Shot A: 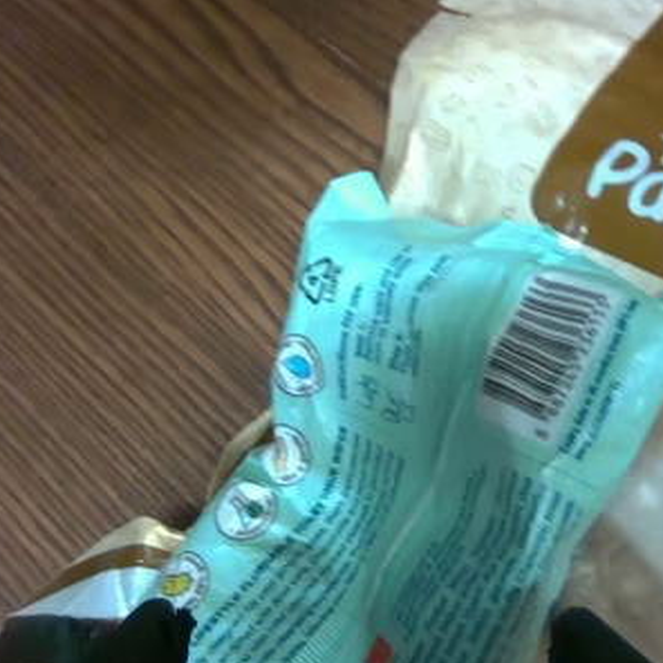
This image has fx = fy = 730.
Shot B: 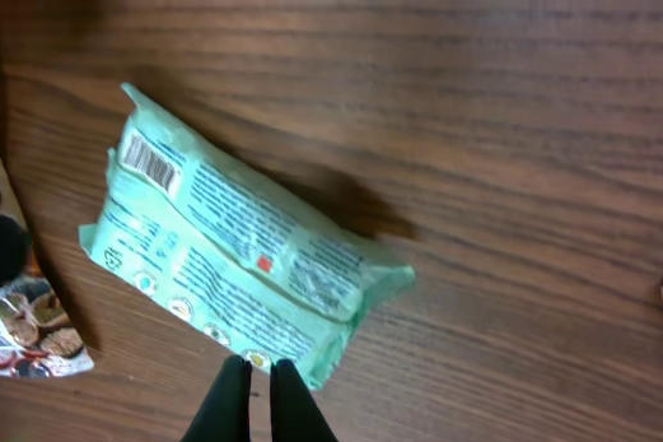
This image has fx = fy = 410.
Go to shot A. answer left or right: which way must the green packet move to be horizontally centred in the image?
Left.

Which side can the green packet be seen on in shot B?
Left.

